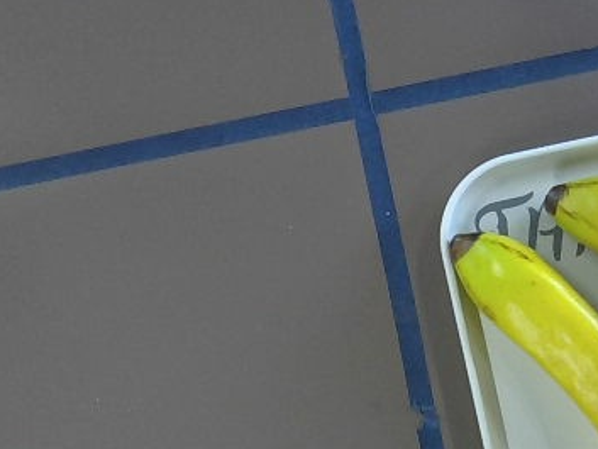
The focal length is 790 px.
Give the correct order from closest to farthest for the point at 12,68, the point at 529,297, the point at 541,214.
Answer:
the point at 529,297 → the point at 541,214 → the point at 12,68

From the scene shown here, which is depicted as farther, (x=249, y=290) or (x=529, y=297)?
(x=249, y=290)

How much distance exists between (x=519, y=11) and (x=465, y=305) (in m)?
0.127

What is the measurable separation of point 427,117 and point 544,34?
6.1 cm

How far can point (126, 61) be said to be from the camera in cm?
34.6

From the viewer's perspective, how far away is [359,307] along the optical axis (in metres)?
0.335

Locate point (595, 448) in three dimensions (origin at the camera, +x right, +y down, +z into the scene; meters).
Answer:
(0.125, 0.095, 0.321)

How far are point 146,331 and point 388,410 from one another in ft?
0.358

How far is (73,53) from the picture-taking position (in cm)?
34.8

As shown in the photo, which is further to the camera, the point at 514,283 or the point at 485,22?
the point at 485,22

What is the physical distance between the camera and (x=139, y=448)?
0.340 m

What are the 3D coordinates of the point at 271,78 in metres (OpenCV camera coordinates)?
(-0.011, -0.062, 0.341)

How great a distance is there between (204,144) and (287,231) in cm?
5.1

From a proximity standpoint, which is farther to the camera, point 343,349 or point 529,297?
point 343,349

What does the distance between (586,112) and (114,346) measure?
0.225 metres

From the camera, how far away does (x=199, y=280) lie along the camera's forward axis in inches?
13.41

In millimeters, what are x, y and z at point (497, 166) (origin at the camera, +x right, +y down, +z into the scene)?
(81, -24, 320)

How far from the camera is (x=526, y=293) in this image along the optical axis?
0.968ft

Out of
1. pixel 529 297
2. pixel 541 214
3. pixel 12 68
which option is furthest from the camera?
pixel 12 68

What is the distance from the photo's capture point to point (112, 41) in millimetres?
346

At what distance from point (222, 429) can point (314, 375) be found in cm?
4.6

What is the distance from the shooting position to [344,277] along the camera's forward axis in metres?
0.336

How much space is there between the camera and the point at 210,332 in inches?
13.37
